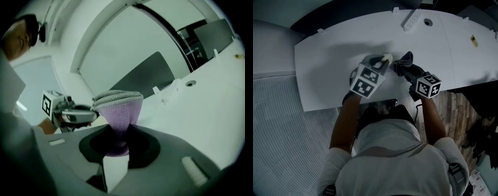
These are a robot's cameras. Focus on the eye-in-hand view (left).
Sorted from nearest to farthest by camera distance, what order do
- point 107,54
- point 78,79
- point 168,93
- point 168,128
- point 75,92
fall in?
point 168,128 → point 168,93 → point 107,54 → point 75,92 → point 78,79

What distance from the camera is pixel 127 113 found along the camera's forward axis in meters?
0.08

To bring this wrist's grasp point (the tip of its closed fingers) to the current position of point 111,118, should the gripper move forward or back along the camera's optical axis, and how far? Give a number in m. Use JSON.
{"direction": "back", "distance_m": 0.023}

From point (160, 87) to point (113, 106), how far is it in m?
0.42

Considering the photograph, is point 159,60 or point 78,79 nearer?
point 159,60

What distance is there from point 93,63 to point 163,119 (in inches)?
40.81

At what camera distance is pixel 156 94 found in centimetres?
39.1

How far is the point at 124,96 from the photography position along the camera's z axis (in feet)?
0.29

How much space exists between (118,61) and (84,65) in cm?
70.5

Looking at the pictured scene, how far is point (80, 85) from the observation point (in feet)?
3.23

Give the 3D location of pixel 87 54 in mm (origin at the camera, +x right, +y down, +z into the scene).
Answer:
(-551, -701, 743)

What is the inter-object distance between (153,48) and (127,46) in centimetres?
27.3

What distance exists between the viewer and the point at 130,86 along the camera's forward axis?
47.2 centimetres

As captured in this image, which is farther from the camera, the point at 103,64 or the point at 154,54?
the point at 103,64

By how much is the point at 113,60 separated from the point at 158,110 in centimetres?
69.7

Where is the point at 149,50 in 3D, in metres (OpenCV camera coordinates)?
(0.271, -0.450, 0.444)

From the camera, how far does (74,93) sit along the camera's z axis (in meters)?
0.86

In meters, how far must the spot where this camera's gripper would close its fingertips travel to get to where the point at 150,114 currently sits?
0.24

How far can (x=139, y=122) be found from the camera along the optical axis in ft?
0.96

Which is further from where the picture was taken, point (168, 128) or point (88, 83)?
point (88, 83)

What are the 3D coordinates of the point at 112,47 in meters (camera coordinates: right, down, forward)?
(-0.110, -0.598, 0.568)

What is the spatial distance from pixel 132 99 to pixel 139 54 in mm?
624

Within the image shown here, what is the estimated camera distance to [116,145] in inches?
3.48

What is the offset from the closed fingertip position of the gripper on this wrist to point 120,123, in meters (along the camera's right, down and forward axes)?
(0.005, -0.013, -0.024)

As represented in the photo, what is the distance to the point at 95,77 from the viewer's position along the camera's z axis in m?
0.88

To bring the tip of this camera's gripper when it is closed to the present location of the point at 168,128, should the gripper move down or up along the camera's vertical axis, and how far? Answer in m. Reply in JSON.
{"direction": "down", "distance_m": 0.056}

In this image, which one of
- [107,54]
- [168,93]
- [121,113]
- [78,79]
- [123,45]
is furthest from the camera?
[78,79]
